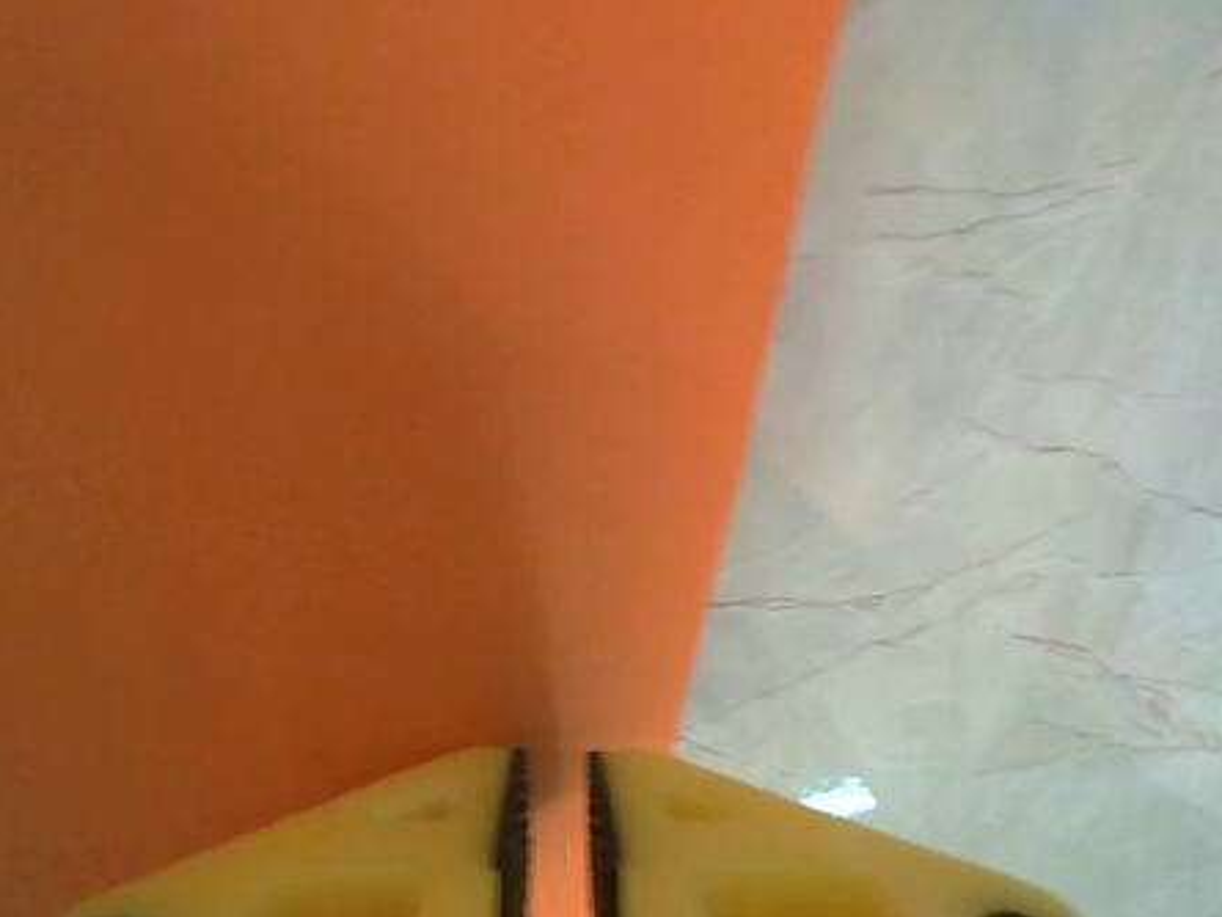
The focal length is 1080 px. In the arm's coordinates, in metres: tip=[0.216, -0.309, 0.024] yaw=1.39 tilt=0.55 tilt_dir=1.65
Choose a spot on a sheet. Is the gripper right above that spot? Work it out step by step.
Sheet: at (238, 282)
Spot straight below the gripper: (518, 760)
Offset right in the picture ≈ -0.021 m
Offset up in the picture ≈ 0.047 m
Picture right, in the arm's axes = (cos(yaw), sin(yaw)) = (cos(1.39), sin(1.39)) = (0.180, 0.984)
Picture up, in the arm's axes = (-sin(yaw), cos(yaw)) = (-0.984, 0.180)
Move = offset right * picture right + offset up * picture up = -0.021 * (0.180, 0.984) + 0.047 * (-0.984, 0.180) = (-0.050, -0.012) m
New position = tip + move = (0.216, -0.309) + (-0.050, -0.012) = (0.166, -0.321) m
Distance to move = sqrt((-0.050)^2 + (-0.012)^2) = 0.051 m
Lined up (within 0.02 m)? 0.051 >= 0.02, so no
